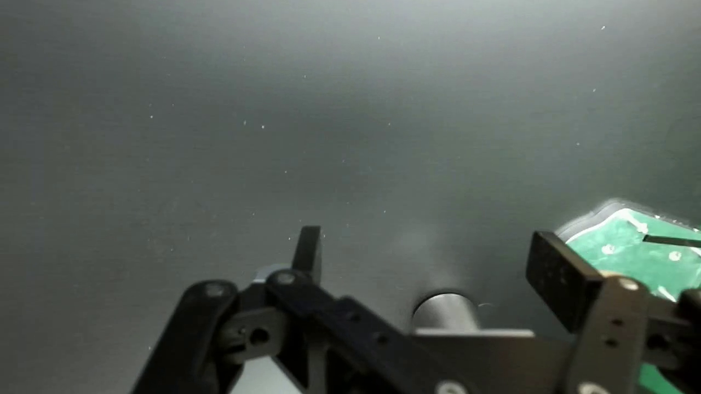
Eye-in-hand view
The surface at (308, 287) or the surface at (33, 185), which one's closer? Reply in plain English.
Answer:
Of the surface at (33, 185) and the surface at (308, 287), nearest the camera position is the surface at (308, 287).
what's the real distance the surface at (162, 94) to the surface at (527, 158)
(in m) Reply in plain English.
Answer:
Between the surface at (162, 94) and the surface at (527, 158), the distance is 0.428 m.
0.8 m: is the surface at (96, 281) farther than that from the camera? True or false?
Answer:
False
